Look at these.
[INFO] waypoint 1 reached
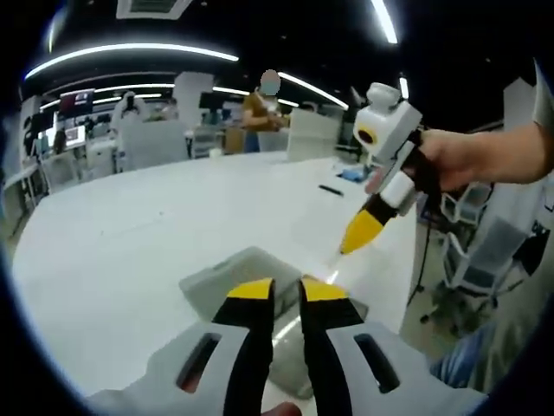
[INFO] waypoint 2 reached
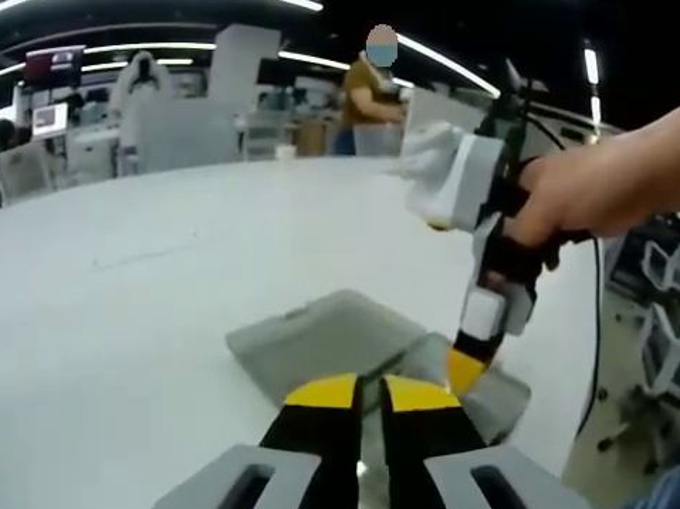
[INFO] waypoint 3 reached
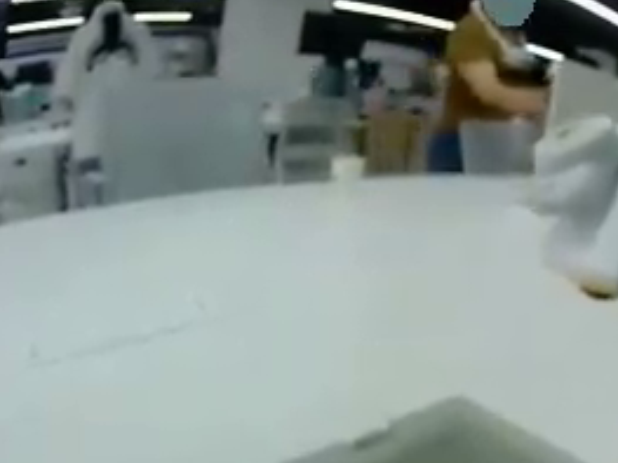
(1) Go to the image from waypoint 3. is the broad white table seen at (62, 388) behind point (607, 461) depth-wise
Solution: yes
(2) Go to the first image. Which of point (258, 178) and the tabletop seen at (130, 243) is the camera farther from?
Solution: Point (258, 178).
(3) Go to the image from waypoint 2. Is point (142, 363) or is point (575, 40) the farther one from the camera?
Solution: I'd go with point (575, 40).
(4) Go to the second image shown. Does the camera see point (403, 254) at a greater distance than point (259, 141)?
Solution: no
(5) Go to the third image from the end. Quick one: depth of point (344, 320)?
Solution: Around 2.5 inches.
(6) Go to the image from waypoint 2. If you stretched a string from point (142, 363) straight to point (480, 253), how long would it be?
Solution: I'd say 12.7 inches.
